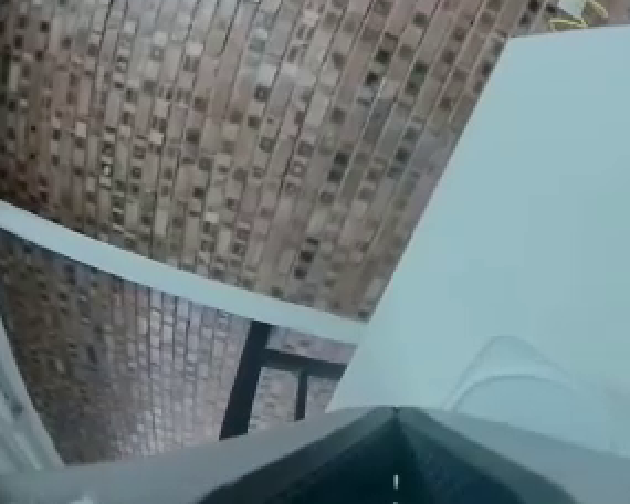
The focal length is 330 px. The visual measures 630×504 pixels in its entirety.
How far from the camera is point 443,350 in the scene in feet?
1.110

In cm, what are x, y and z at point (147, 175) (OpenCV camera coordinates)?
(-61.4, -26.6, 119.0)

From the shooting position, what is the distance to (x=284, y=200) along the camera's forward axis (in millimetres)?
1196

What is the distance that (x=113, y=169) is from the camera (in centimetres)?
118.6

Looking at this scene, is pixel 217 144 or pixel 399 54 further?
pixel 217 144

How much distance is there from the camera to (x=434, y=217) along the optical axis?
1.496 ft

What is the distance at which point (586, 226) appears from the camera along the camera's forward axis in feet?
0.606

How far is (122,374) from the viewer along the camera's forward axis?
175.0 cm

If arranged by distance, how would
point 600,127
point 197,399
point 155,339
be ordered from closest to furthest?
point 600,127 < point 155,339 < point 197,399

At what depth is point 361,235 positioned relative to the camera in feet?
4.068

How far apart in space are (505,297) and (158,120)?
118.9 cm

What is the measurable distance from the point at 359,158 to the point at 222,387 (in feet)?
4.467

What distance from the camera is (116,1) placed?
90.2cm

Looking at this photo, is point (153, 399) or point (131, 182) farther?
point (153, 399)

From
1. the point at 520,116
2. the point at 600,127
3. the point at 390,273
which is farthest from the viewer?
the point at 390,273

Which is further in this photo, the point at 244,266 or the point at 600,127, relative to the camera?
the point at 244,266

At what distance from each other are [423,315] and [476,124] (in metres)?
0.264

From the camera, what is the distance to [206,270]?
1.368 m

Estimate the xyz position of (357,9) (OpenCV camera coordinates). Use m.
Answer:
(0.095, -0.725, 0.869)

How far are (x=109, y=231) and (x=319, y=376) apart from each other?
1016mm

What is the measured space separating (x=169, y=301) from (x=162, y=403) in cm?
78.5

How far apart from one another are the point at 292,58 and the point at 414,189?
0.593 meters

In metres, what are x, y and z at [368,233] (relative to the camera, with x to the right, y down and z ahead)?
(0.194, -0.069, 1.235)
